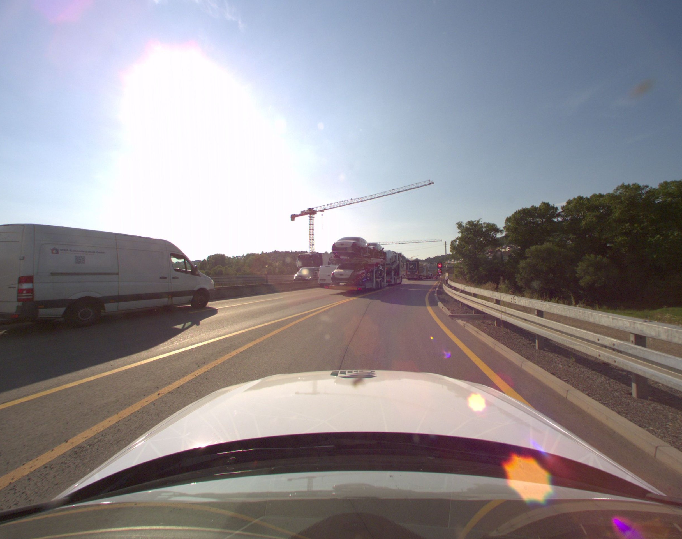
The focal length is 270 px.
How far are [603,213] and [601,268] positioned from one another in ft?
52.5

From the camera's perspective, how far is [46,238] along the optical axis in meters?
6.74

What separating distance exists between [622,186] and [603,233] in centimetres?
1197

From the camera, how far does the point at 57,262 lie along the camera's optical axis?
6.92 m

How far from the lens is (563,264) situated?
7277 centimetres

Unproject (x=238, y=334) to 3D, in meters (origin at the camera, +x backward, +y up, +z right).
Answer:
(-6.44, -1.49, -2.37)

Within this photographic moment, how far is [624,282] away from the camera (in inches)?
2876

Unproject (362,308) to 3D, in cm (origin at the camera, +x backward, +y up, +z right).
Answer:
(-1054, -149, 84)

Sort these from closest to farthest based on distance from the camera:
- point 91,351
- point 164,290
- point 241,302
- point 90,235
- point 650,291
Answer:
point 91,351 < point 90,235 < point 164,290 < point 241,302 < point 650,291

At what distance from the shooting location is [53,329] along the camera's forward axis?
6.76 meters

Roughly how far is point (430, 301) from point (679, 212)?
90.1m

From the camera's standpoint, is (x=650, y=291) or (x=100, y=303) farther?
(x=650, y=291)

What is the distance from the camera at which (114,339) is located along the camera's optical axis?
6.15 m

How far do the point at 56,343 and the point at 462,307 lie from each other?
1119 cm

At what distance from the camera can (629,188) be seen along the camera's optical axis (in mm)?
65029

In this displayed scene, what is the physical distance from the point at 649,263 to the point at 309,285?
88775mm

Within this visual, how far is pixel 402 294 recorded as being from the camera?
17218 millimetres

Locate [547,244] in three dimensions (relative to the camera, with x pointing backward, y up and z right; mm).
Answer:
(-75747, 7049, 58986)

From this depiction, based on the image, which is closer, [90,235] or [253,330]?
[253,330]

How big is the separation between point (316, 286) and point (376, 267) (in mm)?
6421

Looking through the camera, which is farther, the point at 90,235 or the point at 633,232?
the point at 633,232

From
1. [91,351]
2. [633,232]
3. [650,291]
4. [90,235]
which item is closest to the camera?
[91,351]

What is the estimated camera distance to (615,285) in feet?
214
